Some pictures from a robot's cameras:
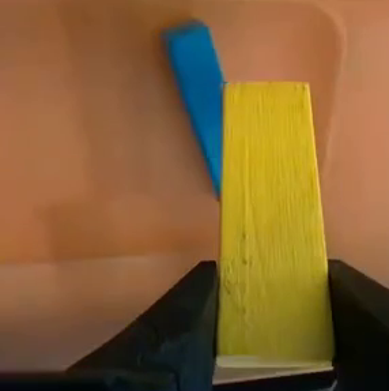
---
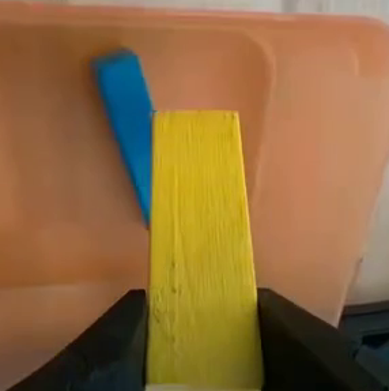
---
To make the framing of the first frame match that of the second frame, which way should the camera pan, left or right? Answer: right
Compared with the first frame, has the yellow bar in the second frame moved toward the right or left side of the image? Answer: left
